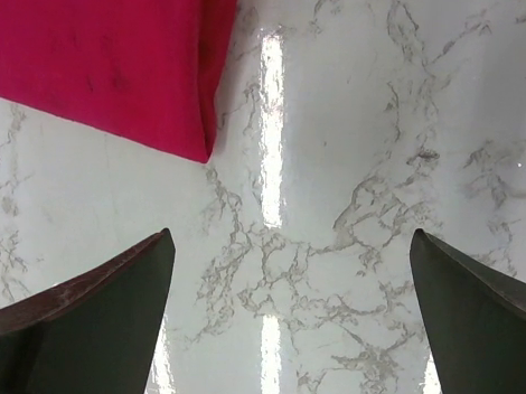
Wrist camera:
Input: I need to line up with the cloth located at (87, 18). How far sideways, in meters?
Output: 0.082 m left
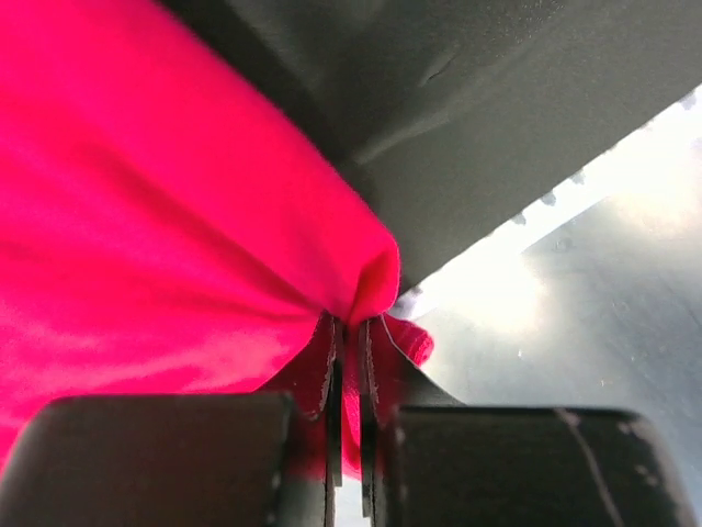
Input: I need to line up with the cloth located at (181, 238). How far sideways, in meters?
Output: 0.052 m left
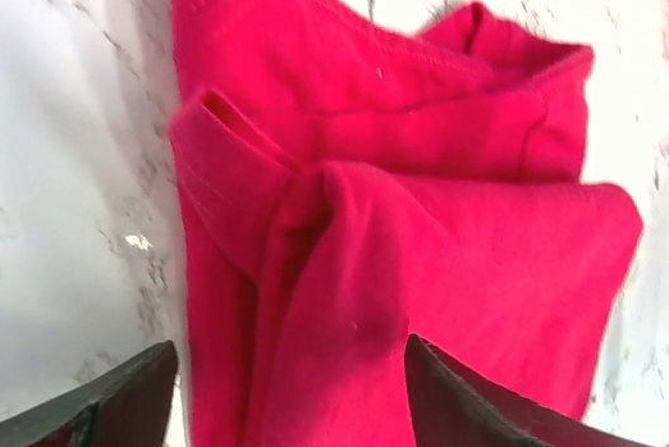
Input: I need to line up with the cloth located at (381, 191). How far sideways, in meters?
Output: 0.024 m right
